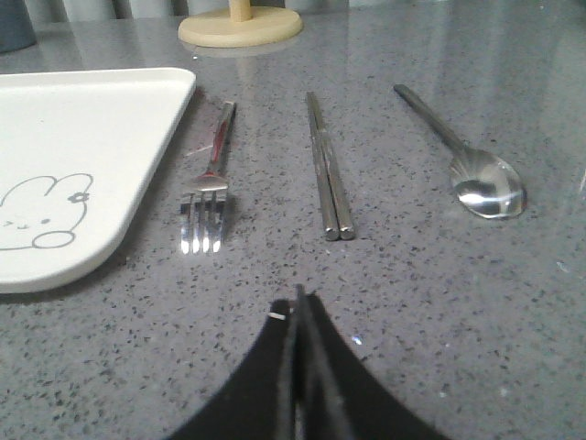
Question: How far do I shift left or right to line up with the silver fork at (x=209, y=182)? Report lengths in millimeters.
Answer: 47 mm left.

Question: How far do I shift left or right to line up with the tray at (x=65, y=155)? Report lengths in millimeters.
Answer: 153 mm left.

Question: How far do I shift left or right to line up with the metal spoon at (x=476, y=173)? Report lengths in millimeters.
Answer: 99 mm right.

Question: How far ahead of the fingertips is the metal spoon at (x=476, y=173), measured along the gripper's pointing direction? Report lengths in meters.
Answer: 0.145 m.

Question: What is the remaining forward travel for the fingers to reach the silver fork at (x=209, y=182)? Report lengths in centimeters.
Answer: 13.2 cm.

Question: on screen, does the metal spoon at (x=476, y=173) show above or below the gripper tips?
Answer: Above.

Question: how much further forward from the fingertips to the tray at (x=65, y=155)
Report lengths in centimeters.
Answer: 19.5 cm.

